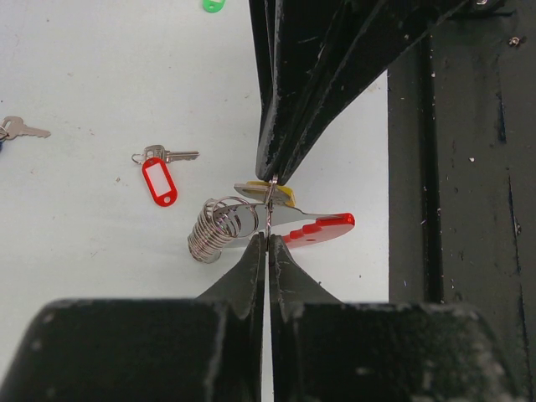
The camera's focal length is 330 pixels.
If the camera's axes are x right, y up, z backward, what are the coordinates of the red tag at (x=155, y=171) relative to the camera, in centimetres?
(-10.6, 3.0, -30.0)
